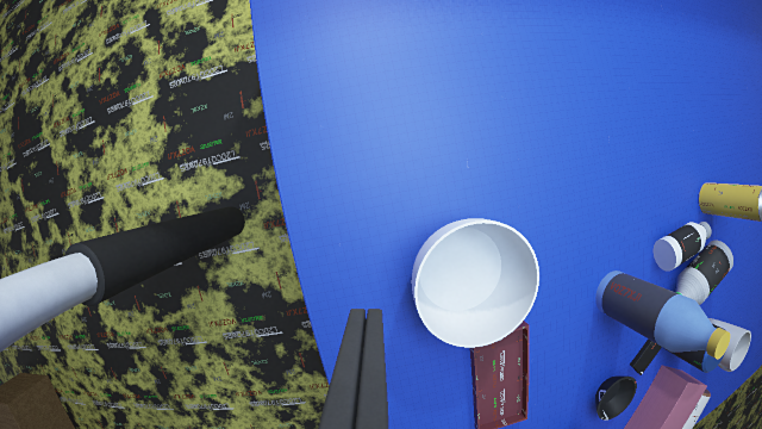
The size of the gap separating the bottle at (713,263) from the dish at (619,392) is 0.123 m.
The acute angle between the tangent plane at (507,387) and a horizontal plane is 0°.
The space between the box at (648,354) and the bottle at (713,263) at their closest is 0.053 m.
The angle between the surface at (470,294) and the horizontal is 0°.
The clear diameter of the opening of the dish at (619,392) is 0.074 m.
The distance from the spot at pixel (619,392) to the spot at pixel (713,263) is 0.260 m.
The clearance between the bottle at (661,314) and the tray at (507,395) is 0.118 m.
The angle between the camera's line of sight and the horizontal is 83°.
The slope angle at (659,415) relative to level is 89°.
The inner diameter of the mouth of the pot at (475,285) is 0.126 m.
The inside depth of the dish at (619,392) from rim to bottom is 0.026 m.
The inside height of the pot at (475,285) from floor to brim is 0.066 m.
